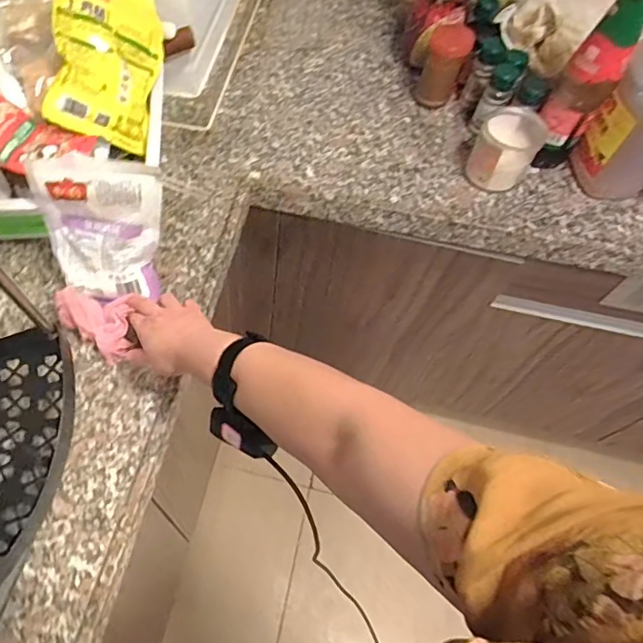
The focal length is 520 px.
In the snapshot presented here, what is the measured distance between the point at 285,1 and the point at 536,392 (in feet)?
3.546

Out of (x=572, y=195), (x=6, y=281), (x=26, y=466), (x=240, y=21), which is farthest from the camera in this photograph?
(x=240, y=21)

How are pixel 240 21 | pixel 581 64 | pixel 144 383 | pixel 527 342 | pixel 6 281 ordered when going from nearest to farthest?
pixel 6 281 < pixel 144 383 < pixel 581 64 < pixel 240 21 < pixel 527 342

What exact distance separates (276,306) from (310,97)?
0.443m

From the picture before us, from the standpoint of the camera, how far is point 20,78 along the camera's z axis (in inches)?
24.81

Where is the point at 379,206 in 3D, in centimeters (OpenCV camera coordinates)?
(7.6, -17.0, 82.9)

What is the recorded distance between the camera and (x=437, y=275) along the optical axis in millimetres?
1032

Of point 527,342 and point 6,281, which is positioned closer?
point 6,281

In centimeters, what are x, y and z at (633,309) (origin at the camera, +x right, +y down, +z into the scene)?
(51.4, -1.3, 99.7)

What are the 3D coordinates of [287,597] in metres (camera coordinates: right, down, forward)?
(-0.099, 0.721, 1.301)

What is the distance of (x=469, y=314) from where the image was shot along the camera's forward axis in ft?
3.701

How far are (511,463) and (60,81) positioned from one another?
2.096 feet

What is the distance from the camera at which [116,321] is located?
2.011 feet

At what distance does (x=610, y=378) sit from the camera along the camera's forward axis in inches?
50.09

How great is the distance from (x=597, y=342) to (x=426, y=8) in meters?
0.707

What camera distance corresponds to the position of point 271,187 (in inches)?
32.20

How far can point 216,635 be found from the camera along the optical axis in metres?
1.269

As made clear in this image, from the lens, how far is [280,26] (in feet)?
3.479

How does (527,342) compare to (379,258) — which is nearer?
(379,258)

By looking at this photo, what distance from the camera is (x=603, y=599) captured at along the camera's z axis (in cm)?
20.0

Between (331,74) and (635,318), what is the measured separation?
0.695 metres

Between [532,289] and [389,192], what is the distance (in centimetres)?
32.5

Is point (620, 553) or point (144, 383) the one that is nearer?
point (620, 553)
